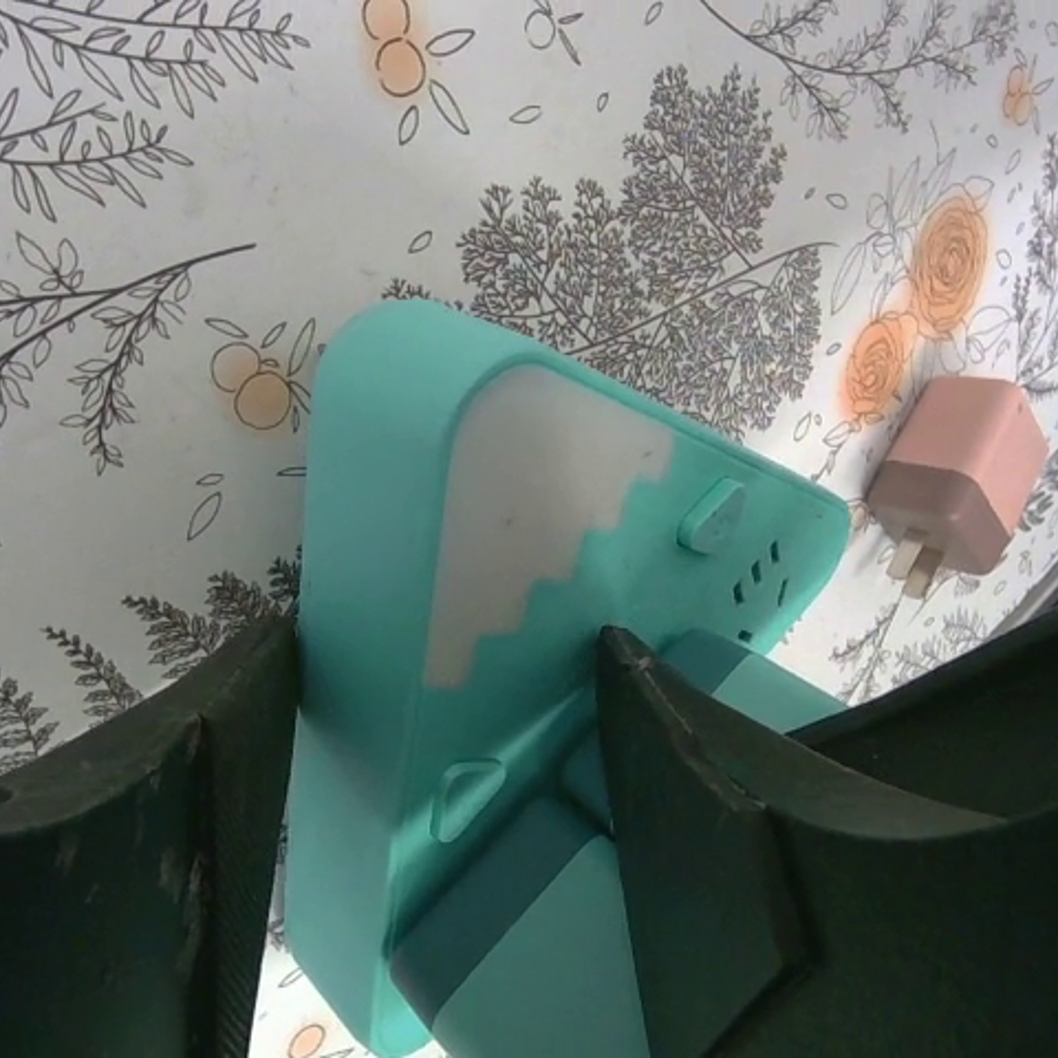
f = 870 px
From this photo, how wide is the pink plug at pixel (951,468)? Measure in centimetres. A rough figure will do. Best guess: 4 cm.
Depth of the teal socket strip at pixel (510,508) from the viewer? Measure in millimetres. Approximately 124 mm.
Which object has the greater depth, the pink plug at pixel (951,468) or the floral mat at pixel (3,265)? The pink plug is the farther one.
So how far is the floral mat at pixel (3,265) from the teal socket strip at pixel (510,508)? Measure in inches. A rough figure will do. Roughly 3 in.
